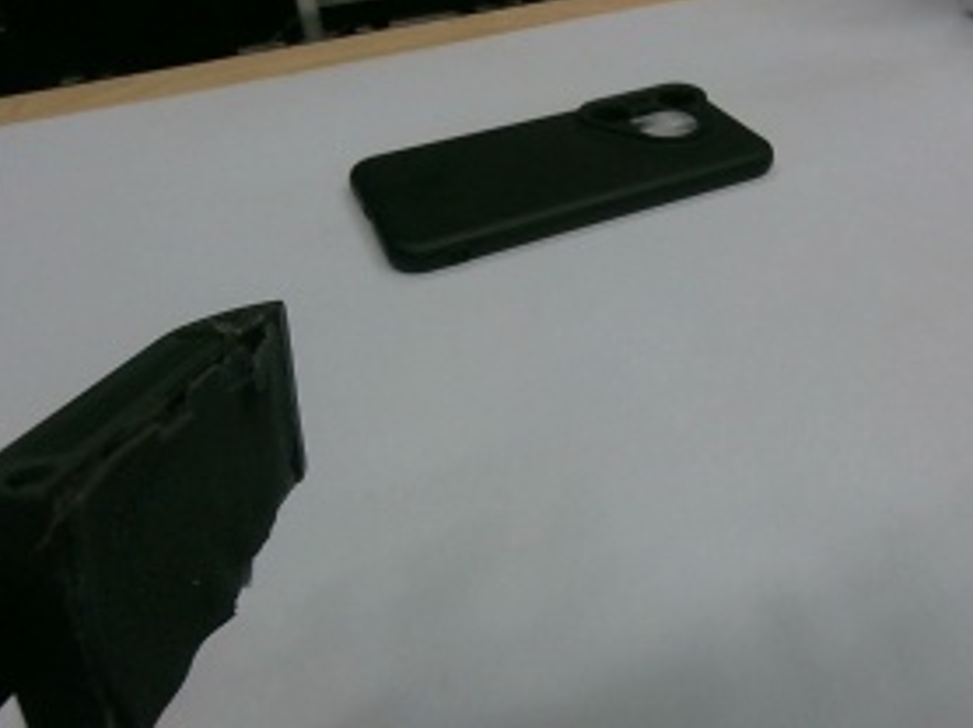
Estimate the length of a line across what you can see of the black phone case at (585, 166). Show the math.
Actual size ≈ 16.2 cm
Endpoints: (371, 221), (744, 126)
Size in the image = √((744 - 371)² + (221 - 126)²) = 385 px
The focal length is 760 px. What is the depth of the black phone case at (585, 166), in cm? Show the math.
Distance = focal length × actual size / size in the image = 760 × 16.2 / 385 = 32.0 cm
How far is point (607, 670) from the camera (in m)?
0.161
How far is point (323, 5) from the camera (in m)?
1.627
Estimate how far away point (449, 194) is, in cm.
29.1
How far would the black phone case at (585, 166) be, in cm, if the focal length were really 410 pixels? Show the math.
Distance = focal length × actual size / size in the image = 410 × 16.2 / 385 = 17.3 cm
